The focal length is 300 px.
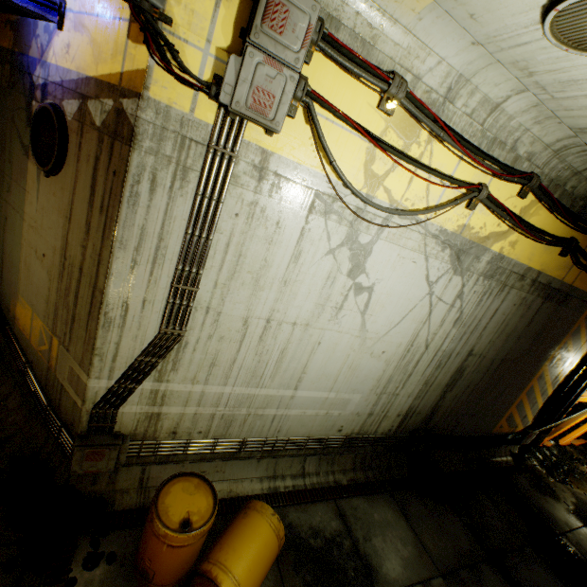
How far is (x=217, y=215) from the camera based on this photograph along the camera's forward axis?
11.2 ft

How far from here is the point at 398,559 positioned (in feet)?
17.7

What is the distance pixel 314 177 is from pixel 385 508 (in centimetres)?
654

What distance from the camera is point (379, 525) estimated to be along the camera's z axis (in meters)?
5.82

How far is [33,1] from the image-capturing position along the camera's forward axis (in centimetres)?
318

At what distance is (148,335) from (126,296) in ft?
1.95

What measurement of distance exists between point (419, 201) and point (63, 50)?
15.5 ft

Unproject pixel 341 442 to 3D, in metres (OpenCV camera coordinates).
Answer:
(0.99, 3.09, 6.32)

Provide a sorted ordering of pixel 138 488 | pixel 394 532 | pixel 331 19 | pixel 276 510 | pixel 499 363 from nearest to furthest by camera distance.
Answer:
1. pixel 331 19
2. pixel 138 488
3. pixel 276 510
4. pixel 394 532
5. pixel 499 363

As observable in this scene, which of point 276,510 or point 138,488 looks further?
point 276,510

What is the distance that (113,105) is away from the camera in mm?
3012

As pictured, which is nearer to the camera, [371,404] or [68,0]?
[68,0]

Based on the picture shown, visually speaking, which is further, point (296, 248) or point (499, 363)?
point (499, 363)

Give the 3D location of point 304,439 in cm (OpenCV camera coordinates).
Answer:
(21, 280, 582)

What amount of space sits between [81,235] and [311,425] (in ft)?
15.8

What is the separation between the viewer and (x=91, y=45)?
3.11 m

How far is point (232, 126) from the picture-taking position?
309 cm

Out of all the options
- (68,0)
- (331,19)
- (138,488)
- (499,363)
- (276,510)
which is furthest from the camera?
(499,363)

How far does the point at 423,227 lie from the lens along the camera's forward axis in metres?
4.58

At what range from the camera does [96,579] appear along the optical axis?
147 inches

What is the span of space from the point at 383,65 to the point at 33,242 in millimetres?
5149

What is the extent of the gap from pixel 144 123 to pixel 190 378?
3195 mm

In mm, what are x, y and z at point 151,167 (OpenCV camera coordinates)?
(-1439, -1277, 3034)
